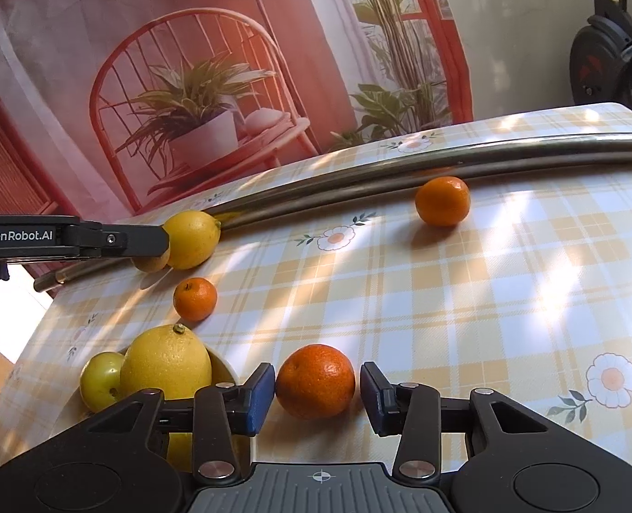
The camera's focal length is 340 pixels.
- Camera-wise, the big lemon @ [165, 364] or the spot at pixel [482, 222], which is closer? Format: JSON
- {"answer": "big lemon @ [165, 364]"}
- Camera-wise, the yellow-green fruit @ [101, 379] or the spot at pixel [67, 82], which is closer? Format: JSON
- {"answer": "yellow-green fruit @ [101, 379]"}
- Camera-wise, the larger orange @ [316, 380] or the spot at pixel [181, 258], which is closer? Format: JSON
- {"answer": "larger orange @ [316, 380]"}
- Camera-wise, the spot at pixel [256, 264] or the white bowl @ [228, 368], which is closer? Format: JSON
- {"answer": "white bowl @ [228, 368]"}
